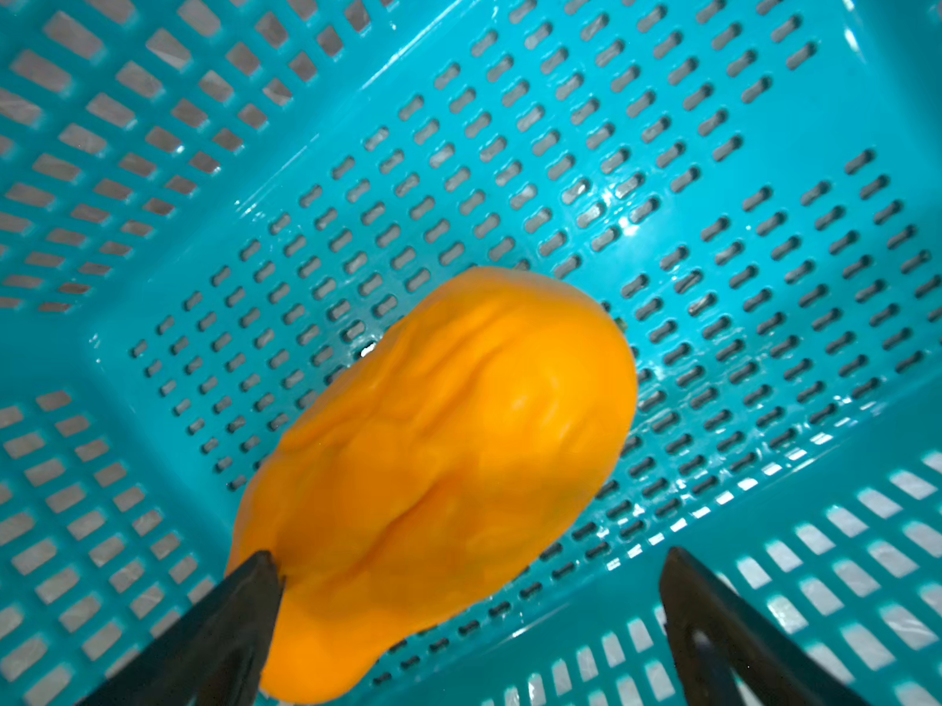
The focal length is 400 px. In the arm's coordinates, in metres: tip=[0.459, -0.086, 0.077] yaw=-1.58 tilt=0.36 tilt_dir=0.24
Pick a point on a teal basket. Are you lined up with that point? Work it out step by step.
Teal basket: at (102, 154)
Where the gripper would land: (472, 569)
Gap right in the picture ≈ -0.100 m
Gap up in the picture ≈ 0.097 m
Picture right, in the arm's axes = (cos(yaw), sin(yaw)) = (cos(-1.58), sin(-1.58)) = (-0.009, -1.000)
Picture up, in the arm's axes = (-sin(yaw), cos(yaw)) = (1.000, -0.009)
Move = gap right × picture right + gap up × picture up = -0.100 × (-0.009, -1.000) + 0.097 × (1.000, -0.009) = (0.098, 0.099) m
Target = tip + move = (0.459, -0.086) + (0.098, 0.099) = (0.557, 0.013) m
Length of the move = √(0.098² + 0.099²) = 0.139 m
Lined up (within 0.02 m)? 0.139 ≥ 0.02, so no
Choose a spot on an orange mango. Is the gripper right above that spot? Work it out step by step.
Orange mango: at (439, 476)
Where the gripper would land: (472, 569)
Gap right in the picture ≈ -0.006 m
Gap up in the picture ≈ 0.024 m
Picture right, in the arm's axes = (cos(yaw), sin(yaw)) = (cos(-1.58), sin(-1.58)) = (-0.009, -1.000)
Picture up, in the arm's axes = (-sin(yaw), cos(yaw)) = (1.000, -0.009)
Move = gap right × picture right + gap up × picture up = -0.006 × (-0.009, -1.000) + 0.024 × (1.000, -0.009) = (0.024, 0.006) m
Target = tip + move = (0.459, -0.086) + (0.024, 0.006) = (0.483, -0.080) m
Length of the move = √(0.024² + 0.006²) = 0.025 m
Lined up (within 0.02 m)? 0.025 ≥ 0.02, so no
